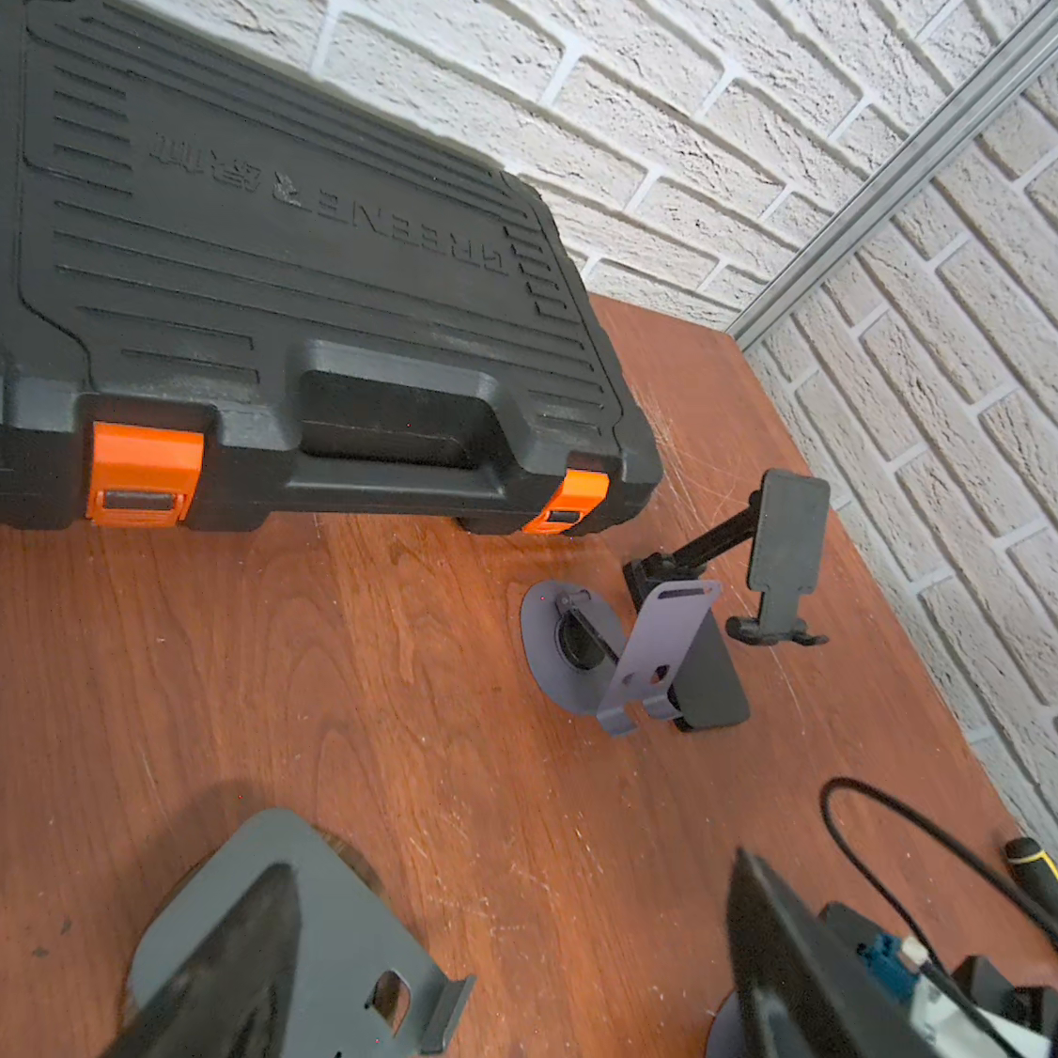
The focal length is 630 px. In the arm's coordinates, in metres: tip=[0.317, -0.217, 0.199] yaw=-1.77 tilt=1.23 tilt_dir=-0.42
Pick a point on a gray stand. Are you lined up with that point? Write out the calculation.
Gray stand: pixel (333, 895)
Spot straight below the gripper: (235, 995)
Gap right in the picture ~ 0.021 m
Gap up in the picture ~ 0.027 m
Picture right, in the arm's axes = (cos(yaw), sin(yaw)) = (cos(-1.77), sin(-1.77)) = (-0.198, -0.980)
Picture up, in the arm's axes = (-sin(yaw), cos(yaw)) = (0.980, -0.198)
Move = gap right * picture right + gap up * picture up = 0.021 * (-0.198, -0.980) + 0.027 * (0.980, -0.198) = (0.022, -0.026) m
Target = tip + move = (0.317, -0.217) + (0.022, -0.026) = (0.339, -0.243) m
Length of the move = sqrt(0.022**2 + (-0.026)**2) = 0.034 m
Lined up (within 0.02 m)? 0.034 >= 0.02, so no
